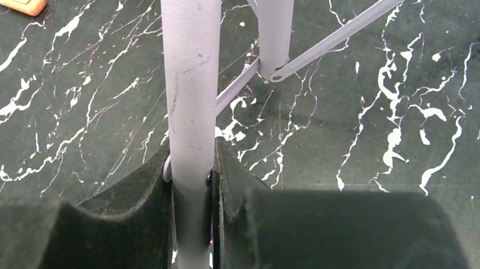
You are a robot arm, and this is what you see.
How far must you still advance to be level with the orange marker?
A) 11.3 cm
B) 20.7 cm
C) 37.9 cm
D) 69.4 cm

B

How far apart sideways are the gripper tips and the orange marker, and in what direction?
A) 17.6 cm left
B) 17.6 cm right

A

